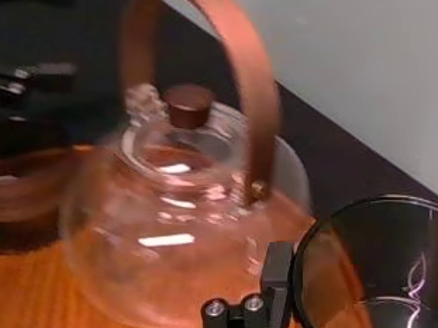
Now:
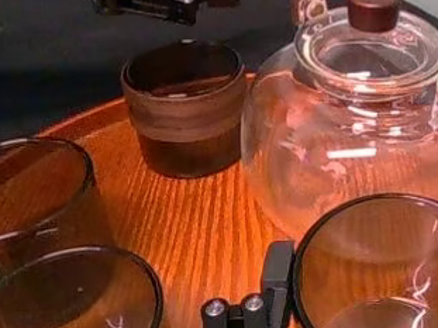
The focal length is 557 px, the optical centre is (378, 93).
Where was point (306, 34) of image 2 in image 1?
[131, 125]
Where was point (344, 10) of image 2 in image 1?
[167, 106]
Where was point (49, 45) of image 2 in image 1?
out of view
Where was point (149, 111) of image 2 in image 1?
out of view
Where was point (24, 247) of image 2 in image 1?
out of view
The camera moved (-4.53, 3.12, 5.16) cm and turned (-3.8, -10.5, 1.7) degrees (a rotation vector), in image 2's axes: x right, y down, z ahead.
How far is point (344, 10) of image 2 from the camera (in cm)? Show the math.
Same point in image 1: (167, 106)
Lens distortion: small
With the camera's turn undone = (167, 106) rotated by (3.8, 10.5, -1.7) degrees = (277, 74)
Parallax in x = 277 - 344 = -67 px
Pixels from centre = 277 - 378 = -101 px
Depth = (focal length × move right - pixels from centre × move ahead) / parallax = (557 × (-4.53) - (-101) × 5.16) / (-67) = (-2523.21 - (-521.16)) / (-67) = -2002.05 / (-67) = 29.9 cm
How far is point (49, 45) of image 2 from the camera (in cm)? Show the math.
Same point in image 1: out of view, so can't triangulate
Depth by eye ≈ 48.1 cm
